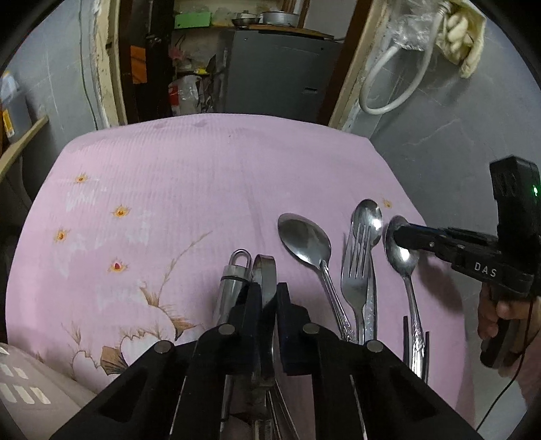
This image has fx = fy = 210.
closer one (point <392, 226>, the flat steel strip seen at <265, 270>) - The flat steel strip seen at <265, 270>.
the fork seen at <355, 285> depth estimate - 14.6 centimeters.
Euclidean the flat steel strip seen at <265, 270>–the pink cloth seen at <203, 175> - 10.4 centimeters.
